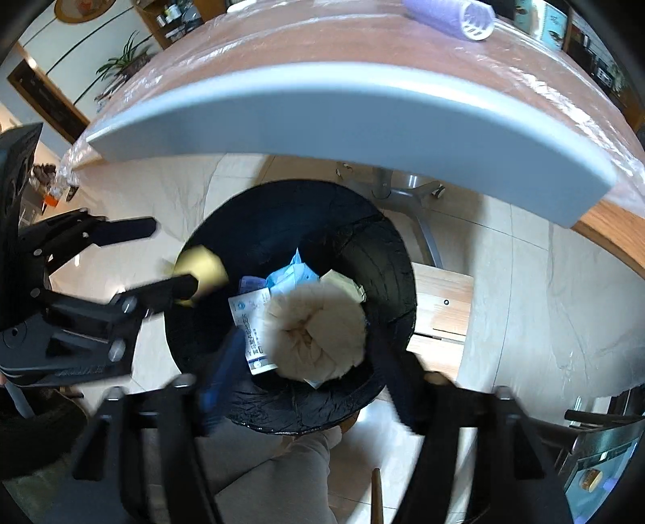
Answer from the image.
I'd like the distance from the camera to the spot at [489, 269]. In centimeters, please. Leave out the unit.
78.2
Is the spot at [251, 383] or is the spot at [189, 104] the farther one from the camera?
spot at [251, 383]
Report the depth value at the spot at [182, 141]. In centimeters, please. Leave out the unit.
10.1
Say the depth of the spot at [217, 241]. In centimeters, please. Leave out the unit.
26.4
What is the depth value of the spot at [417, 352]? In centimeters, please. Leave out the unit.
36.4
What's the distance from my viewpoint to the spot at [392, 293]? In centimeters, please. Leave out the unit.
22.7
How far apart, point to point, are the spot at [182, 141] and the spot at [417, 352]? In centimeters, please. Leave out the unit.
40.5
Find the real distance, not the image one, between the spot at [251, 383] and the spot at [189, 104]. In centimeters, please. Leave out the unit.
25.6
